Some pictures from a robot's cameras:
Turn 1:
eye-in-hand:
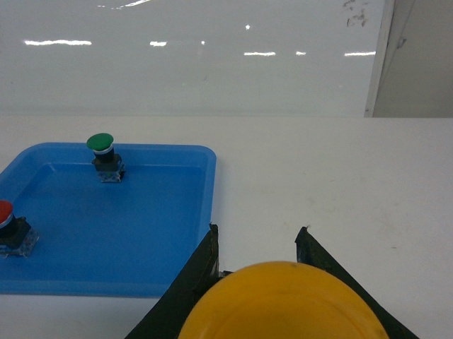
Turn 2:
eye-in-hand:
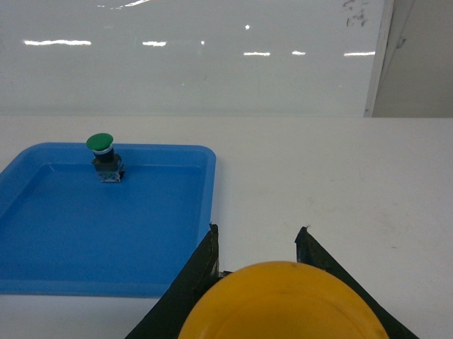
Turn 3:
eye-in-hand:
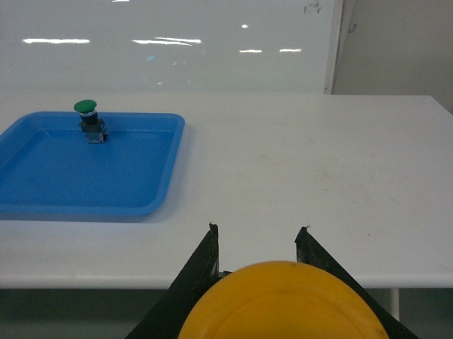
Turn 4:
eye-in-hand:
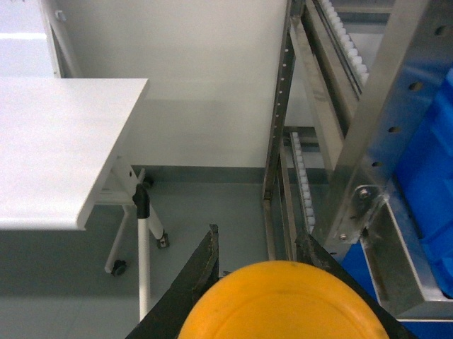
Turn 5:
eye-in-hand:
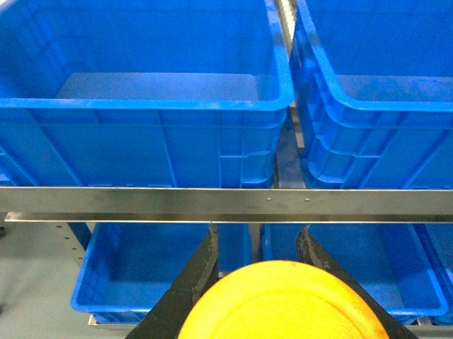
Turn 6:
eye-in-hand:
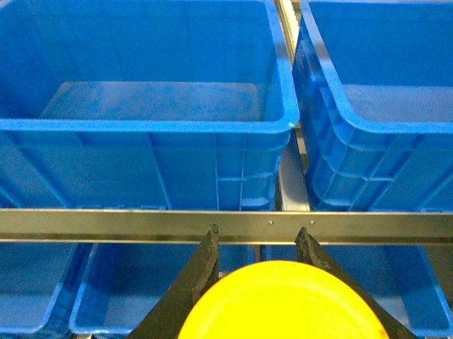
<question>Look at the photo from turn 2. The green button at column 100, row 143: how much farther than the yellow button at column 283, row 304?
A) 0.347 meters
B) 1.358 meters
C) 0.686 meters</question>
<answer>A)</answer>
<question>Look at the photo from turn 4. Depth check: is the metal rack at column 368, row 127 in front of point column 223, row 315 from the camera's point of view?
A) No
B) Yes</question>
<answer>A)</answer>
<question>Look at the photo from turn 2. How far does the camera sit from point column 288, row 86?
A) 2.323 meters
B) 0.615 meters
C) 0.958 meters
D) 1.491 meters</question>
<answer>B)</answer>
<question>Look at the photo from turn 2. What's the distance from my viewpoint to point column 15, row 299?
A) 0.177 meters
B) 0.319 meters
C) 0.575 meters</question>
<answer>B)</answer>
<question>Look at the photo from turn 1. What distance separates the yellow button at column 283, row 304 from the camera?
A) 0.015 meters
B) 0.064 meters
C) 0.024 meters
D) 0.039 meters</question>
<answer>B)</answer>
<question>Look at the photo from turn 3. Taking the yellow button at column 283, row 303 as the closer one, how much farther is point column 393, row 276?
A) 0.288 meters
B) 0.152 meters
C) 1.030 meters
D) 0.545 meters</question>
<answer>A)</answer>
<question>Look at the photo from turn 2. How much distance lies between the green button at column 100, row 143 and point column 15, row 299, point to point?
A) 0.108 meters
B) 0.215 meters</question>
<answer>B)</answer>
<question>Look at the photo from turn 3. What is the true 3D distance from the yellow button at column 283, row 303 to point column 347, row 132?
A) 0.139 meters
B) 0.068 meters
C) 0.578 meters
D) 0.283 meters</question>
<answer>C)</answer>
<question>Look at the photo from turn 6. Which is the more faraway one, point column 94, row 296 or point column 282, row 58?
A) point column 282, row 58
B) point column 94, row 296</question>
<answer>B)</answer>
